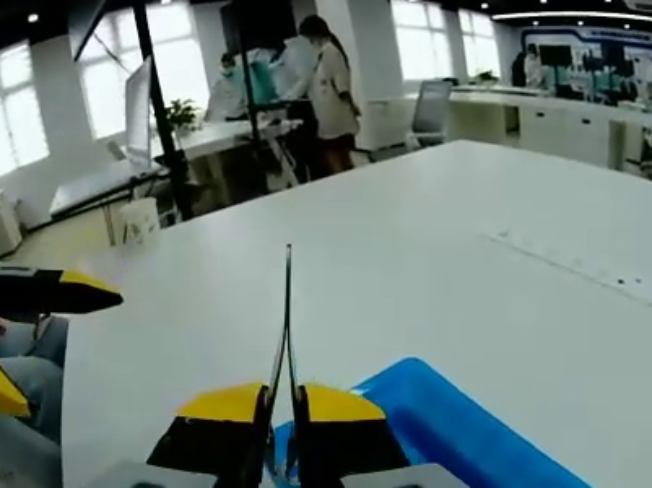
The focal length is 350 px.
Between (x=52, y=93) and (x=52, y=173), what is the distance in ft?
3.209

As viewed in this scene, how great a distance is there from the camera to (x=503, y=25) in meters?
5.234

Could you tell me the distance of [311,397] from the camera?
0.092 metres

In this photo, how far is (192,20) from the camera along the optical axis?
3344 millimetres

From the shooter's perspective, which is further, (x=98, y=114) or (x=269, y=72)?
(x=98, y=114)

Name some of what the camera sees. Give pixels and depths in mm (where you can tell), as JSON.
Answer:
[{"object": "container", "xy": [478, 461], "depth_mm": 174}, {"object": "tweezers", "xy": [286, 314]}]

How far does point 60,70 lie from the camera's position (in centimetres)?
271.4

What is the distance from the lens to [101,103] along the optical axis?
3128mm

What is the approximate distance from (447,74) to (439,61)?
0.283 meters

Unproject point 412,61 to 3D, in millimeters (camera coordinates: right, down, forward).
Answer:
(1436, -2805, 4715)

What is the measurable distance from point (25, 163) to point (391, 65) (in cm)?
458.2

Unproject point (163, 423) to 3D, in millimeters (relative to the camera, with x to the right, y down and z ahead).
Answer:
(-131, 157, 240)

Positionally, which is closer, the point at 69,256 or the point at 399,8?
the point at 69,256

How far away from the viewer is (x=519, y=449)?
0.148 metres

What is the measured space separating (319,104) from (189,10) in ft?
9.072

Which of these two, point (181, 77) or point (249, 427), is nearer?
point (249, 427)

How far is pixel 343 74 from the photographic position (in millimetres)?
2054

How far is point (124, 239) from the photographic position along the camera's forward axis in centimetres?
61.2
